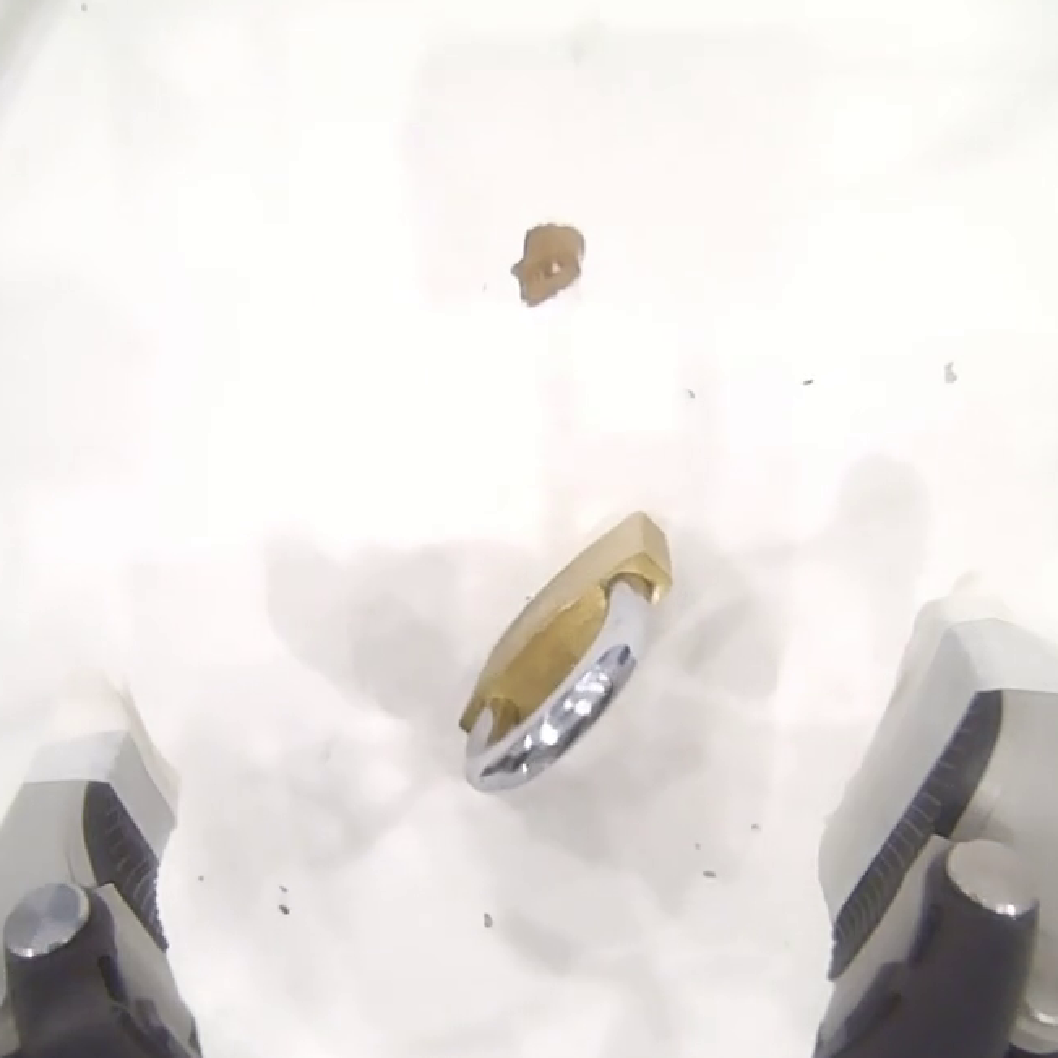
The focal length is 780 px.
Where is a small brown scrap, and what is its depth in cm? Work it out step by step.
Position in the image: (552, 265)
Edges: (532, 305), (565, 224)
Size in the image = √((565 - 532)² + (305 - 224)²) = 87 px
Actual size ≈ 1.5 cm
Distance = focal length × actual size / size in the image = 780 × 1.5 / 87 = 13.4 cm
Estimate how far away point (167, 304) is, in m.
0.148
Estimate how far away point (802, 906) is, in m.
0.178
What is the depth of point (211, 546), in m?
0.165
